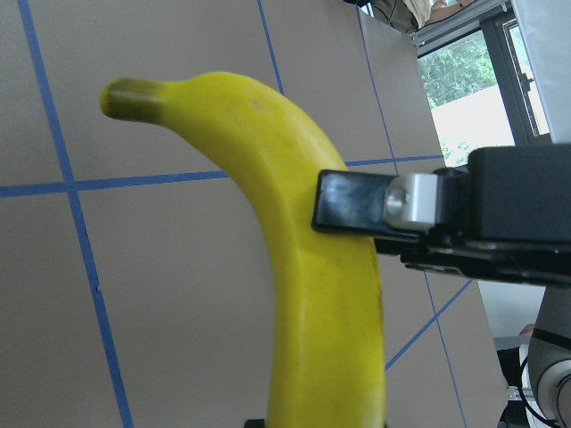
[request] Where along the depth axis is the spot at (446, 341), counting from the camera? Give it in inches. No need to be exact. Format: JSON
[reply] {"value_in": 41}
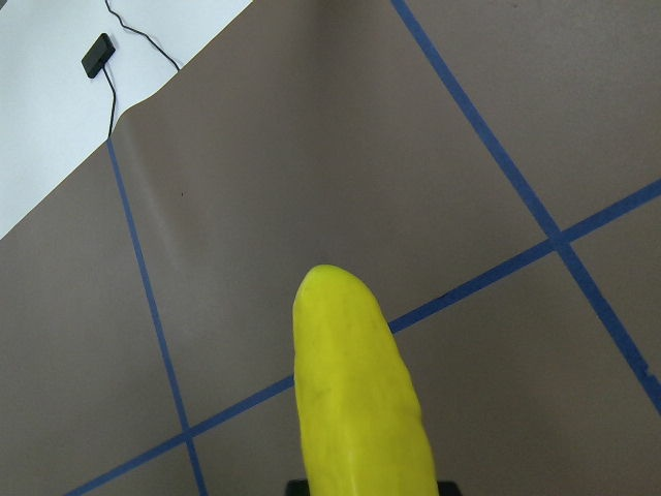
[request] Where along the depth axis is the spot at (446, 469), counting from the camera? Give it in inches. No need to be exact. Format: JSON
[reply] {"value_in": 15}
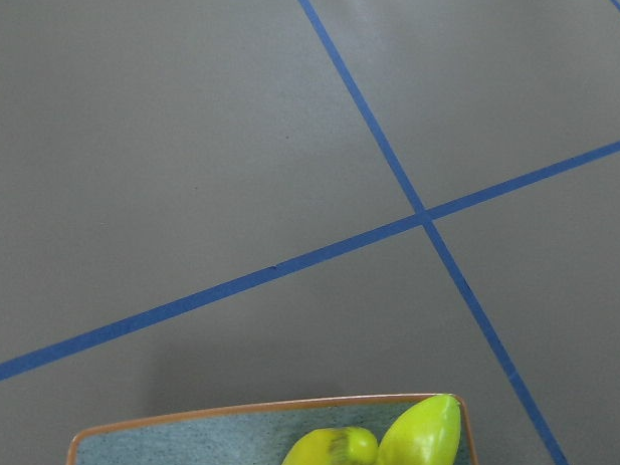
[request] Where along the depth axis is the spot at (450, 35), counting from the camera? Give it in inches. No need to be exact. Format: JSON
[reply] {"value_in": 19}
